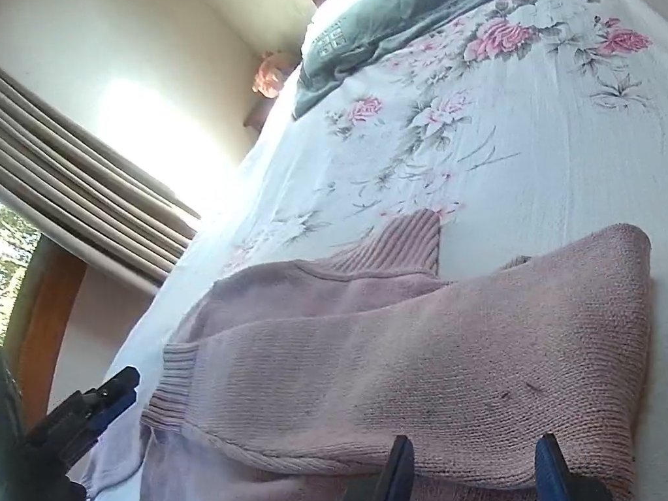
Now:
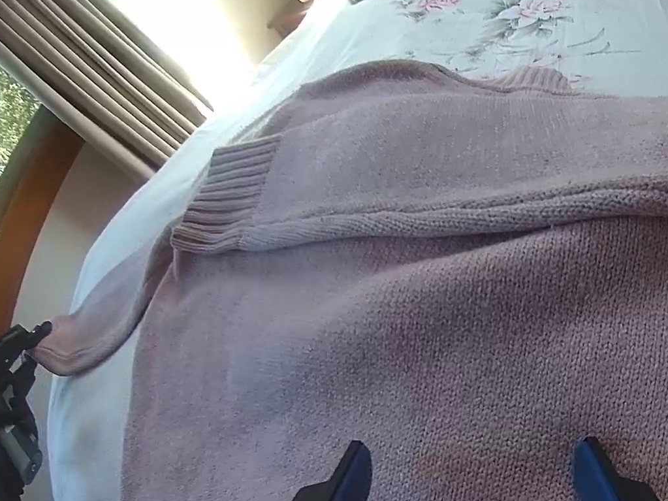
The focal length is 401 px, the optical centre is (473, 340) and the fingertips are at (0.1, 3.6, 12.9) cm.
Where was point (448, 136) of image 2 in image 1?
[273, 374]
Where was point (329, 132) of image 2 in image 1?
[218, 353]
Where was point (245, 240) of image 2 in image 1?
[184, 433]
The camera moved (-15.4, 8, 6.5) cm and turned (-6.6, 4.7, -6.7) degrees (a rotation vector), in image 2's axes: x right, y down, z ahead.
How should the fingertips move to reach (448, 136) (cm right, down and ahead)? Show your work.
In image 1: (273, 374)
Lens distortion: too large to triangulate
Estimated depth ≈ 18.1 cm
Right of the camera ≈ -1.2 cm
Down from the camera ≈ -10.1 cm
Offset = (right, down, depth) - fingertips = (-1.2, -10.1, 18.1) - (0.1, 3.6, 12.9) = (-1.3, -13.7, 5.2) cm
Between the fingers? no
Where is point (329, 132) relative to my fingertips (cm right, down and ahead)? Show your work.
In image 1: (218, 353)
Lens distortion: too large to triangulate
Estimated depth ≈ 21.6 cm
Right of the camera ≈ -9.0 cm
Down from the camera ≈ -13.1 cm
Offset = (right, down, depth) - fingertips = (-9.0, -13.1, 21.6) - (0.1, 3.6, 12.9) = (-9.1, -16.7, 8.7) cm
Between the fingers? no
